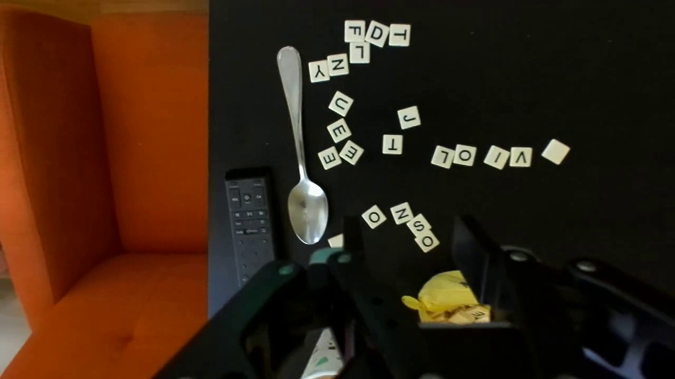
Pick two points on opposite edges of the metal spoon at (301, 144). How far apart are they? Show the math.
True span ~ 19.7 cm
Opposite edges: (292, 47), (311, 244)
Span in the image = sqrt((311 - 292)**2 + (244 - 47)**2) = 198 px
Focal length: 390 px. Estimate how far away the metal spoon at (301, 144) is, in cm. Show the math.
Depth = focal length * true span / span in the image = 390 * 19.7 / 198 = 38.8 cm
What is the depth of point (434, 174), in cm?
38.8
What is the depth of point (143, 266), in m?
0.841
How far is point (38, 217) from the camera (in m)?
0.711
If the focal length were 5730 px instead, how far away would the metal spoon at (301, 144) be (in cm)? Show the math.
Depth = focal length * true span / span in the image = 5730 * 19.7 / 198 = 570.1 cm
